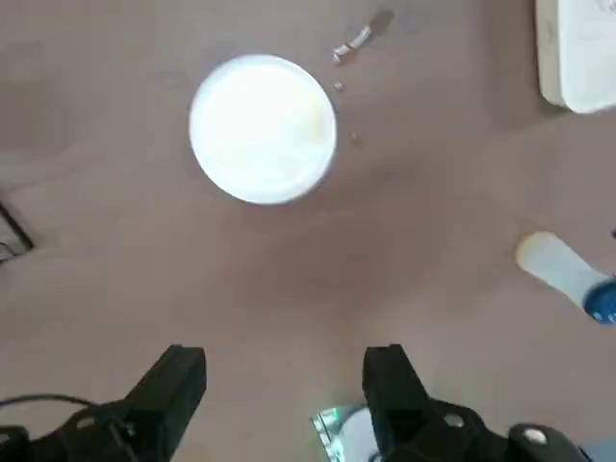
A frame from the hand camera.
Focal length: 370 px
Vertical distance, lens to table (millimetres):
510
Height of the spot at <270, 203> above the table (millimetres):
25
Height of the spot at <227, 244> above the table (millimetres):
0
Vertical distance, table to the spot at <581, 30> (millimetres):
59
